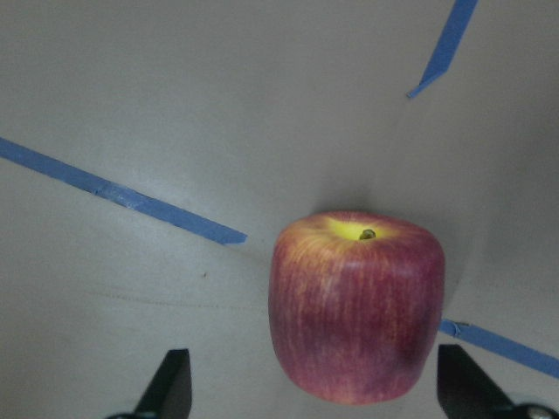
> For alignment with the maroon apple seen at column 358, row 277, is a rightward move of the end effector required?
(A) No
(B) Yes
B
